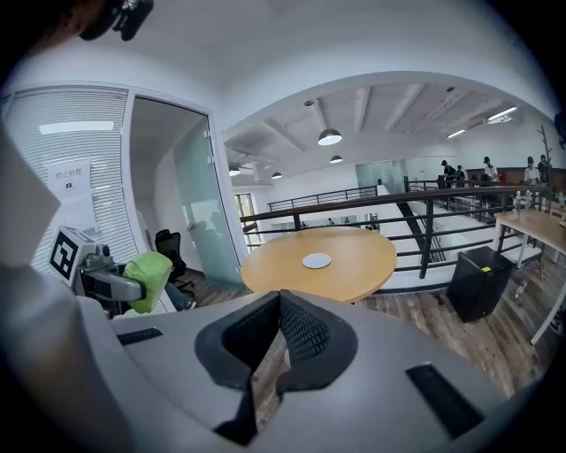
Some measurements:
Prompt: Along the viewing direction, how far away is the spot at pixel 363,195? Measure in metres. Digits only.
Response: 5.9

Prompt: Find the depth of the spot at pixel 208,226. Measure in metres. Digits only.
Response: 1.6

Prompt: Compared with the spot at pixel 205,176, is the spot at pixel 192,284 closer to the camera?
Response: No.

